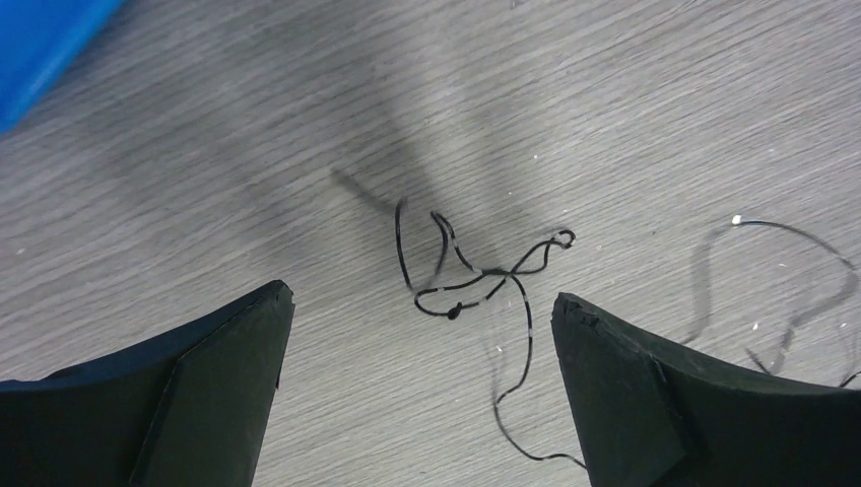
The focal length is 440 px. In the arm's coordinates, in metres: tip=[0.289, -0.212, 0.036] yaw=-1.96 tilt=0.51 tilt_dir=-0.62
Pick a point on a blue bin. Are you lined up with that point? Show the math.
Blue bin: at (49, 27)
Going straight down, the gripper lands at: (413, 267)
Error right in the image ≈ -0.086 m
Error up in the image ≈ 0.081 m
Image right, in the arm's axes = (cos(yaw), sin(yaw)) = (cos(-1.96), sin(-1.96)) = (-0.379, -0.925)
Image up, in the arm's axes = (-sin(yaw), cos(yaw)) = (0.925, -0.379)
Move = error right × image right + error up × image up = -0.086 × (-0.379, -0.925) + 0.081 × (0.925, -0.379) = (0.108, 0.049) m
New position = tip + move = (0.289, -0.212) + (0.108, 0.049) = (0.397, -0.163) m
Distance to move = √(0.108² + 0.049²) = 0.119 m
Lined up (within 0.02 m)? 0.119 ≥ 0.02, so no
